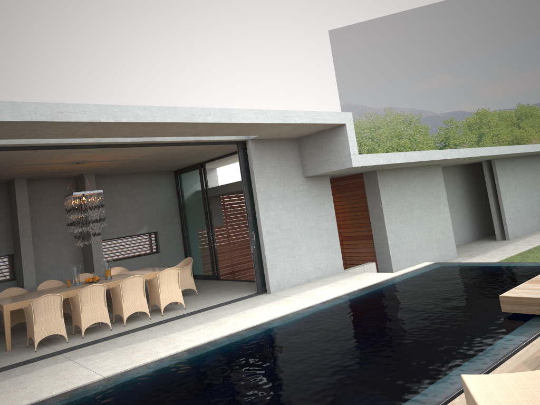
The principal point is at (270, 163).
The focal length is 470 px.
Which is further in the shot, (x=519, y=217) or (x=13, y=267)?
(x=519, y=217)

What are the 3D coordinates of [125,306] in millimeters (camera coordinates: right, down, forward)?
(-2636, 2599, 8486)

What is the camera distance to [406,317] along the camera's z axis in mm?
6487

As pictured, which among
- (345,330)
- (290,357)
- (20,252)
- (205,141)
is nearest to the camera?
(290,357)

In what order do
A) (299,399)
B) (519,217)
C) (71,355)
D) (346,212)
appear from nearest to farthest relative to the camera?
(299,399) < (71,355) < (346,212) < (519,217)

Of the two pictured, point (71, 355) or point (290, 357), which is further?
point (71, 355)

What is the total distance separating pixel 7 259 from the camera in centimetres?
1109

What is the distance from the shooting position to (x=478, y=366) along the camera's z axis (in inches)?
175

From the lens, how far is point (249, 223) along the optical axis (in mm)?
9853

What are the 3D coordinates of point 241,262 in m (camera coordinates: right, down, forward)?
(-0.96, 3.32, 15.62)

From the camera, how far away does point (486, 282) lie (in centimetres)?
790

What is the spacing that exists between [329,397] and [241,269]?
37.9ft

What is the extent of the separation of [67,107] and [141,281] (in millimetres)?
3917

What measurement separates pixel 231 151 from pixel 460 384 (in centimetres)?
812

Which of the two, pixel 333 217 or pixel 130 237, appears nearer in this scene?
pixel 333 217

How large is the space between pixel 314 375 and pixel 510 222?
14.8 meters

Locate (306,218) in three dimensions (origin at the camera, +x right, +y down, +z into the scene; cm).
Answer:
(84, 125, 1065)

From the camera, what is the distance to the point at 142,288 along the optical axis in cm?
876

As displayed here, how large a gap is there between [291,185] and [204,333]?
4224mm

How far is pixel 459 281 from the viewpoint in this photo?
828 centimetres

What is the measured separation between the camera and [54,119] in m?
6.05

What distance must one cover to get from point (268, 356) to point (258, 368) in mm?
388

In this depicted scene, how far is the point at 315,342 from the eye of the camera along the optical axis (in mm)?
5926
